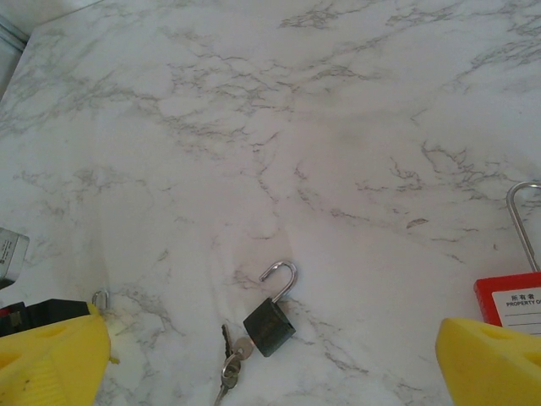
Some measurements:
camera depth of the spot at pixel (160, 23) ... 18.3 inches
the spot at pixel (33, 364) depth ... 2.6 inches
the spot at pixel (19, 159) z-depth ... 19.6 inches
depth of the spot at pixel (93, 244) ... 14.4 inches
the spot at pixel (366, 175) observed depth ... 10.3 inches
